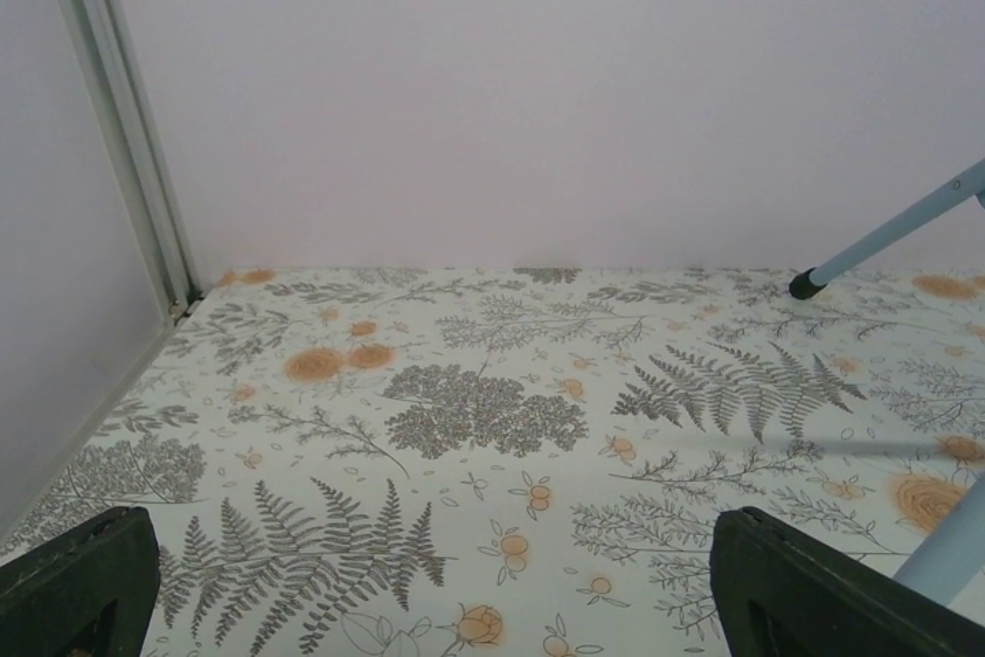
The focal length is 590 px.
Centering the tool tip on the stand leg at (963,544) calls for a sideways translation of 153 mm to the right.
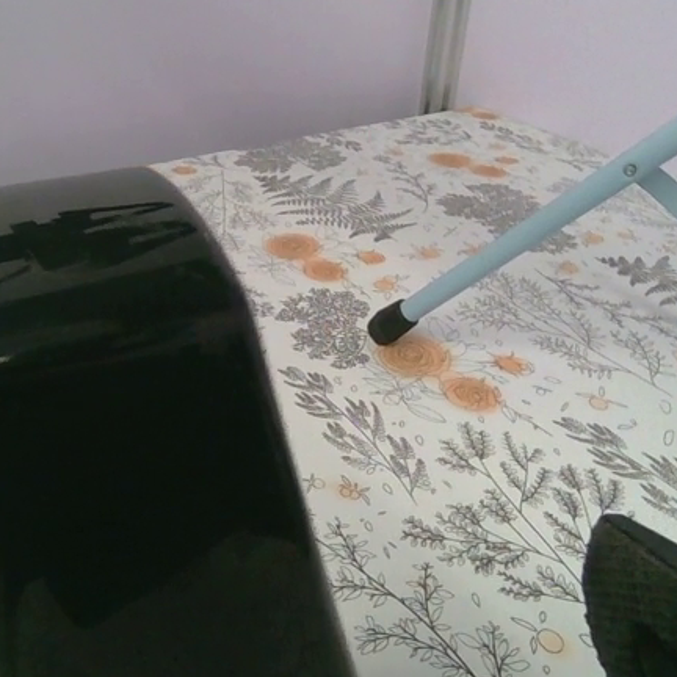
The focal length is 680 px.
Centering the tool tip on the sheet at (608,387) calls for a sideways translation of 184 mm to the right.
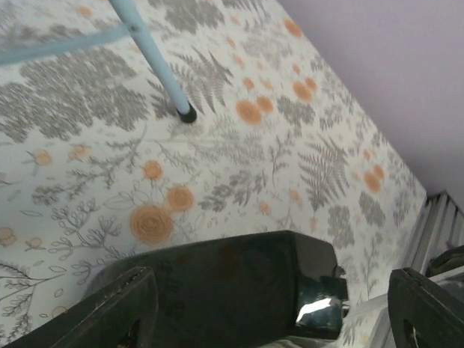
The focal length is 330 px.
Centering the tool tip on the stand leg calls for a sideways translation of 94 mm to the left.
